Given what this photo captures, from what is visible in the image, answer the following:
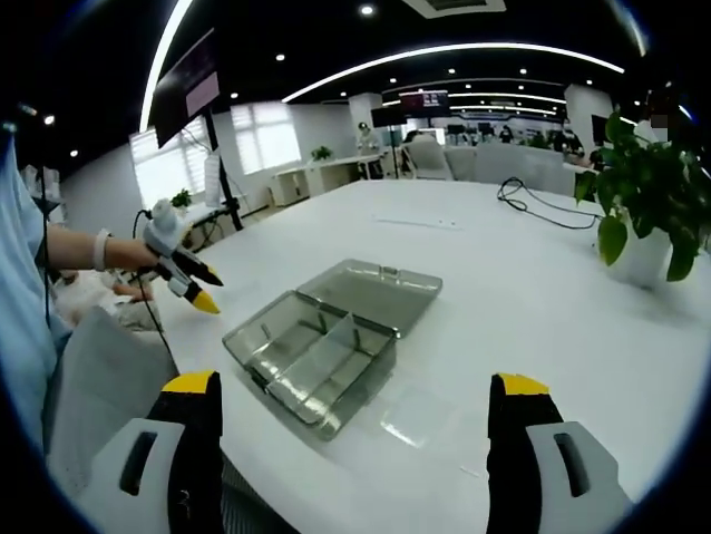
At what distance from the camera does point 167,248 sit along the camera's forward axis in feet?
0.88

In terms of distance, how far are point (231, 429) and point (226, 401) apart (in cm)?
3.9

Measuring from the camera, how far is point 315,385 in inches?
8.50

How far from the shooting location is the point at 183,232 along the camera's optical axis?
0.942 ft

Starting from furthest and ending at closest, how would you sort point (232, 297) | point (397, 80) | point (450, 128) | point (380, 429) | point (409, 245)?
point (450, 128) → point (397, 80) → point (409, 245) → point (232, 297) → point (380, 429)

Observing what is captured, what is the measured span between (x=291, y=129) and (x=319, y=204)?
16.470 feet

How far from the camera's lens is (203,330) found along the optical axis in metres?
0.32

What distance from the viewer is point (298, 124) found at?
15.762 feet

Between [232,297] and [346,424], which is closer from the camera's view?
[346,424]

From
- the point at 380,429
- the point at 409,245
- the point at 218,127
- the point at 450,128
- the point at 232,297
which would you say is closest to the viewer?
the point at 380,429

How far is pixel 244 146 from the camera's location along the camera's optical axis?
410.5cm

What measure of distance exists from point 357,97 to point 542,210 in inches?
222.34

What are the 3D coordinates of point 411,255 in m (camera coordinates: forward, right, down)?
(0.422, 0.102, -0.021)

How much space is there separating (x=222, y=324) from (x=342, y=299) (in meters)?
0.21

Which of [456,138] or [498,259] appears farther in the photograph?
[456,138]

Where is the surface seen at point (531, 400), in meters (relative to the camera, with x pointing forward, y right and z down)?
(0.067, 0.075, 0.057)

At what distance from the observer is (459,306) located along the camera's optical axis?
0.28 m

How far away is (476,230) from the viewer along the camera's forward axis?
0.48 meters

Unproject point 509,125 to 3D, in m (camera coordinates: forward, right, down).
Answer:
(4.053, 3.743, -3.473)

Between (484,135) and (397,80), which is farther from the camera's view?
(484,135)

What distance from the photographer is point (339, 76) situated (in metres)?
3.66

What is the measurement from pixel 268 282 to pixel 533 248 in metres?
0.53

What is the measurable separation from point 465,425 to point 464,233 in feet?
1.35
